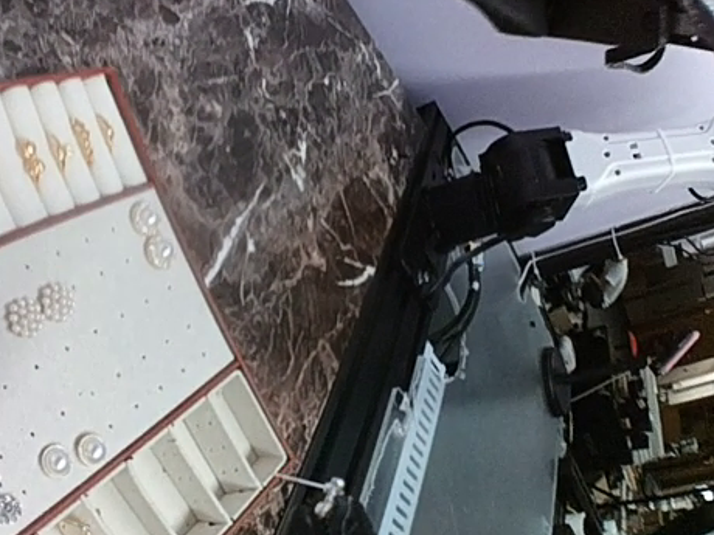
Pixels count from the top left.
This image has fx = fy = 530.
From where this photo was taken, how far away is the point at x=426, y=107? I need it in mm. 653 millimetres
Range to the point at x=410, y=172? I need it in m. 0.532 metres
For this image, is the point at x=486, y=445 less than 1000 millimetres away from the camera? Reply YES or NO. YES
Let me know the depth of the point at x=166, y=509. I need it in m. 0.195 metres
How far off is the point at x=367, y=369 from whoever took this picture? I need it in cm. 37.2 centimetres
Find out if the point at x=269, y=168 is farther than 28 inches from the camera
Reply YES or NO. NO
